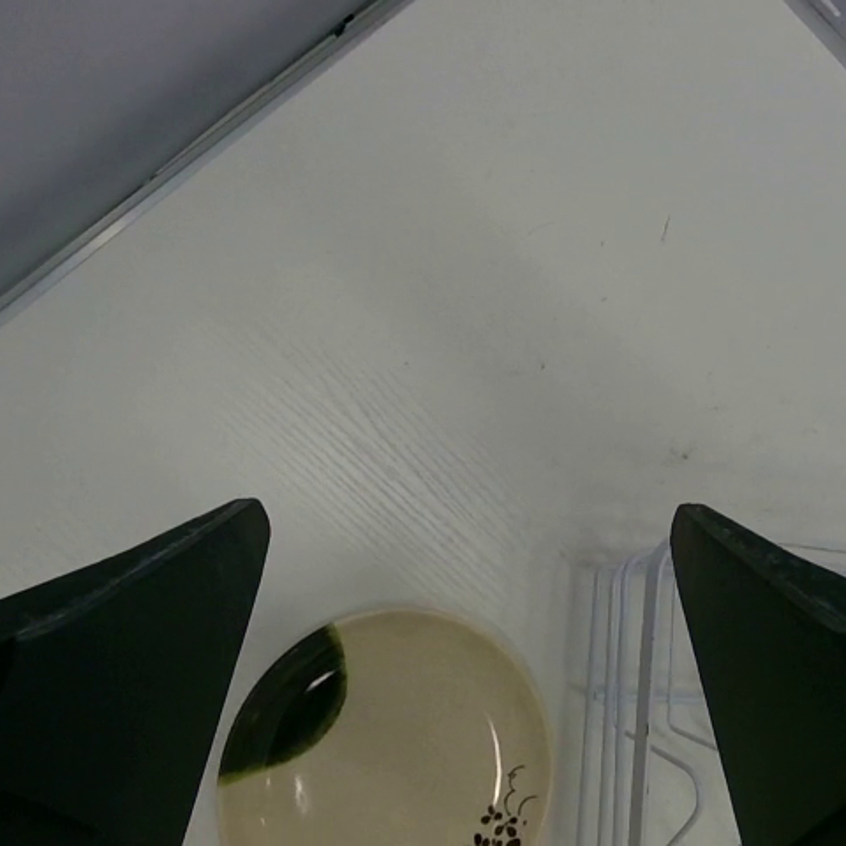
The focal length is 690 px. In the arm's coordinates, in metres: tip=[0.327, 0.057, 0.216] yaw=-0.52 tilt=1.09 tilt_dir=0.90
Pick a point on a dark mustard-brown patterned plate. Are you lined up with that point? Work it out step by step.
Dark mustard-brown patterned plate: at (399, 730)
Spot straight below the gripper: (371, 542)
Gap right in the picture ≈ 0.016 m
Gap up in the picture ≈ -0.088 m
Picture right, in the arm's axes = (cos(yaw), sin(yaw)) = (cos(-0.52), sin(-0.52)) = (0.868, -0.497)
Picture up, in the arm's axes = (-sin(yaw), cos(yaw)) = (0.497, 0.868)
Move = gap right × picture right + gap up × picture up = 0.016 × (0.868, -0.497) + (-0.088) × (0.497, 0.868) = (-0.030, -0.084) m
New position = tip + move = (0.327, 0.057) + (-0.030, -0.084) = (0.297, -0.027) m
Length of the move = √((-0.030)² + (-0.084)²) = 0.089 m
Lined up (within 0.02 m)? 0.089 ≥ 0.02, so no
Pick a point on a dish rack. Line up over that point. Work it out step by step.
Dish rack: at (653, 779)
Spot straight below the gripper: (371, 542)
Gap right in the picture ≈ 0.146 m
Gap up in the picture ≈ -0.119 m
Picture right, in the arm's axes = (cos(yaw), sin(yaw)) = (cos(-0.52), sin(-0.52)) = (0.868, -0.497)
Picture up, in the arm's axes = (-sin(yaw), cos(yaw)) = (0.497, 0.868)
Move = gap right × picture right + gap up × picture up = 0.146 × (0.868, -0.497) + (-0.119) × (0.497, 0.868) = (0.068, -0.176) m
New position = tip + move = (0.327, 0.057) + (0.068, -0.176) = (0.395, -0.119) m
Length of the move = √(0.068² + (-0.176)²) = 0.189 m
Lined up already (within 0.02 m)? 0.189 ≥ 0.02, so no
